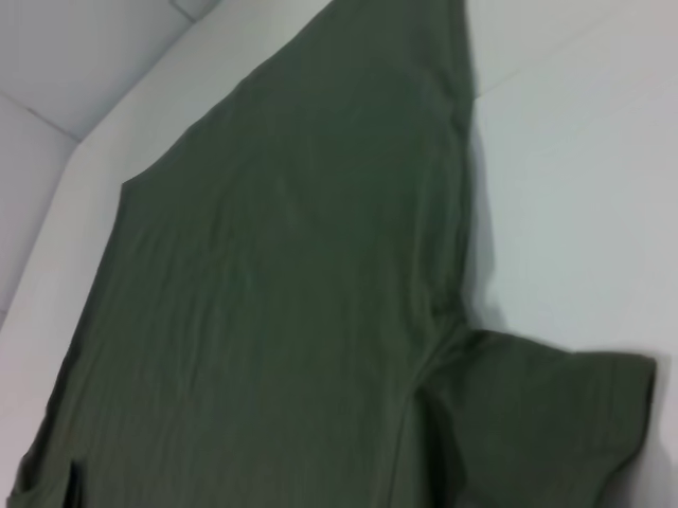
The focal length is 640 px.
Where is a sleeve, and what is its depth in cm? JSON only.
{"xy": [537, 420], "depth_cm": 26.2}
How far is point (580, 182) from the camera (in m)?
0.31
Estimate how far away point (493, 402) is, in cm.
28.1
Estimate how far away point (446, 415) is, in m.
0.29
